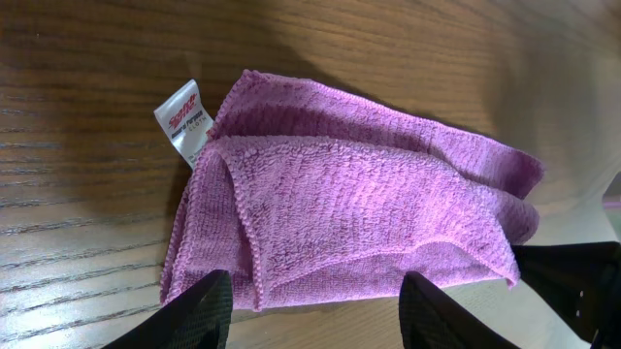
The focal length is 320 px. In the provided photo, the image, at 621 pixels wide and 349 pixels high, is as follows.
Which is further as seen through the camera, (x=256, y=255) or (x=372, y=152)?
(x=372, y=152)

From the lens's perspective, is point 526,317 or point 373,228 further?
point 526,317

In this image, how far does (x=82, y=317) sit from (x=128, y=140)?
7.6 cm

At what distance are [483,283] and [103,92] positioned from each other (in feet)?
1.13

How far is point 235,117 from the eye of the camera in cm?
14.6

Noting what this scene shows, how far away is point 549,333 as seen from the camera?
0.44 metres

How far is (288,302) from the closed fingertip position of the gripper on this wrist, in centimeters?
8.0

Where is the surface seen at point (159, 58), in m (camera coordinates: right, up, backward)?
(-0.064, 0.048, -0.129)

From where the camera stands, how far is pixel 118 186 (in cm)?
12.9

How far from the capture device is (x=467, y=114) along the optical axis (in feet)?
0.82

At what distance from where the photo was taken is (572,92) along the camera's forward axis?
35.3cm

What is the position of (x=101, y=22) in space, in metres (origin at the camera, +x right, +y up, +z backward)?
(-0.080, 0.057, -0.117)

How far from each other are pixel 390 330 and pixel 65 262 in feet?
0.71

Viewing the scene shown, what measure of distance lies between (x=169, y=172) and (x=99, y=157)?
1.04 inches

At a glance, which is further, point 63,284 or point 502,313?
point 502,313

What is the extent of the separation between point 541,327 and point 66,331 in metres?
0.53

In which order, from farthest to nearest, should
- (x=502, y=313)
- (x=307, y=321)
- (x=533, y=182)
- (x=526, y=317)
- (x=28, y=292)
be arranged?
(x=526, y=317)
(x=502, y=313)
(x=533, y=182)
(x=307, y=321)
(x=28, y=292)

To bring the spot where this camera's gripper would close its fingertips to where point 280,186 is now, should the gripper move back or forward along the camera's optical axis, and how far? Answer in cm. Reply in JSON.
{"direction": "forward", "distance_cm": 5.1}

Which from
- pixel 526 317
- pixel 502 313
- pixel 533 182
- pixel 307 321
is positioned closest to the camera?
pixel 307 321

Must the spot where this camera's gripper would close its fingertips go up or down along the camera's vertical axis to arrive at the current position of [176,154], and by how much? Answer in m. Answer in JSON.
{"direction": "up", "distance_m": 0.043}

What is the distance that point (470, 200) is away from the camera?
0.694ft

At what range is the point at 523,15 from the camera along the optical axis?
0.27m

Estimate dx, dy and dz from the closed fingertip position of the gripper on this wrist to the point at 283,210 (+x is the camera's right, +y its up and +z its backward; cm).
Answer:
(-1.3, 1.7, -5.6)

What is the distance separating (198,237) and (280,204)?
1.54 inches

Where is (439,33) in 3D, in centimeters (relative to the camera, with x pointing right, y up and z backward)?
(8.7, 9.9, -21.8)

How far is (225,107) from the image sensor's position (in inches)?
5.60

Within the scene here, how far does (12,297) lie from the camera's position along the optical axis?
0.381 feet
